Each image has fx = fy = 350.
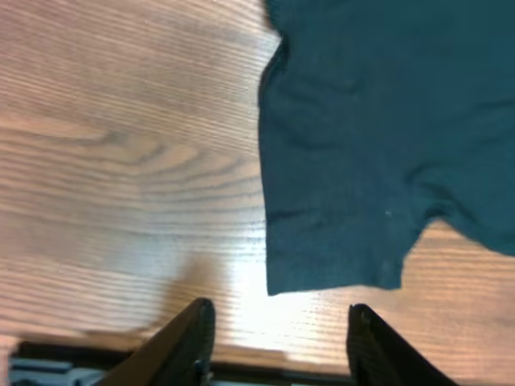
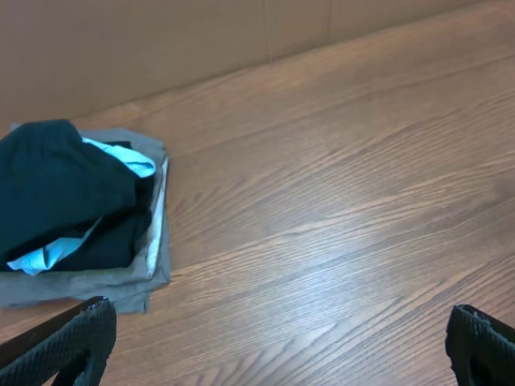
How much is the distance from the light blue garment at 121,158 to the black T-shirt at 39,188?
12.7 cm
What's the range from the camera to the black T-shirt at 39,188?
43.9 cm
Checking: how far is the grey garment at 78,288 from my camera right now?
52.5 cm
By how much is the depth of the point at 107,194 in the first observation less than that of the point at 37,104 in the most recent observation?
39.3 cm
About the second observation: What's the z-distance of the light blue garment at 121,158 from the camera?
54.3 cm
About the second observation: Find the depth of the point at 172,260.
58.5 cm
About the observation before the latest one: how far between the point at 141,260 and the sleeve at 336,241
17.0 cm
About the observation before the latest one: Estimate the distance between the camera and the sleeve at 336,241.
30.9 cm
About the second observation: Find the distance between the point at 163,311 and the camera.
55.1 cm
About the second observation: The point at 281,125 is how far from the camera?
68.3 cm
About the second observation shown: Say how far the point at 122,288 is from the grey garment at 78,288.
5.9 cm
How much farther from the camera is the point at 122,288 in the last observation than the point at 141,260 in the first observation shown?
23.6 cm
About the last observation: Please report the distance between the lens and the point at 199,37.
66.2 cm
